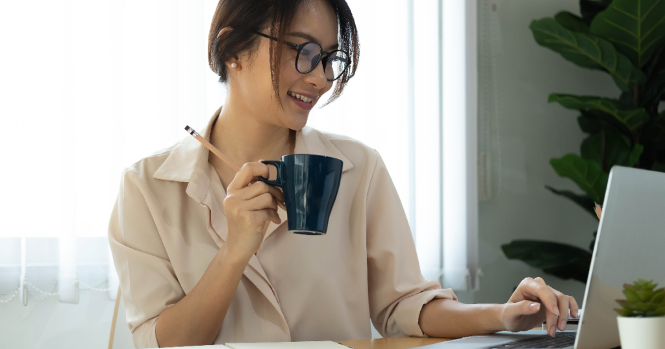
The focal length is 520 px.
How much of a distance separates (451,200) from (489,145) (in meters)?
0.42

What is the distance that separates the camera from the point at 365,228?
1.12 m

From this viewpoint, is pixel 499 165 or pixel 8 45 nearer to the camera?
pixel 8 45

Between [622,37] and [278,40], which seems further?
[622,37]

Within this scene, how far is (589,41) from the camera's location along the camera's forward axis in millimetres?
1962

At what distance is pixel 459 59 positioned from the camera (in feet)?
7.00

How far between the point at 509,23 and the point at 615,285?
6.83ft

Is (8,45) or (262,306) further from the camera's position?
(8,45)

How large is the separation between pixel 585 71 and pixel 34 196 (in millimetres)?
2341

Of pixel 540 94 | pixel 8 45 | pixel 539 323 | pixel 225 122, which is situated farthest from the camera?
pixel 540 94

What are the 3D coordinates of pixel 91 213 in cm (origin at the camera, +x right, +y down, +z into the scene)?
(-74, 12, 161)

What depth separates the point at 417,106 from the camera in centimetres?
209

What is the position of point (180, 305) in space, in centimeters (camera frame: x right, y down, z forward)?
(-25, 22, 86)

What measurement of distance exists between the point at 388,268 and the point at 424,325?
7.7 inches

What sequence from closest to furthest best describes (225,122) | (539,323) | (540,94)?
(539,323) < (225,122) < (540,94)

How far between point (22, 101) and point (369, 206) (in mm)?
1098

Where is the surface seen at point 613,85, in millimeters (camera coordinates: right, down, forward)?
(1338, -425, 2486)

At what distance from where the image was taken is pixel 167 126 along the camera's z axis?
169 cm

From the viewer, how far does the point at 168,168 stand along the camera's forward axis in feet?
3.37

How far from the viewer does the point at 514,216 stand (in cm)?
236

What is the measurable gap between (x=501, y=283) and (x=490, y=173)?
1.62ft

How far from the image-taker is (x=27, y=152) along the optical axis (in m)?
1.53

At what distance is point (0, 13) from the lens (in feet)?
5.04
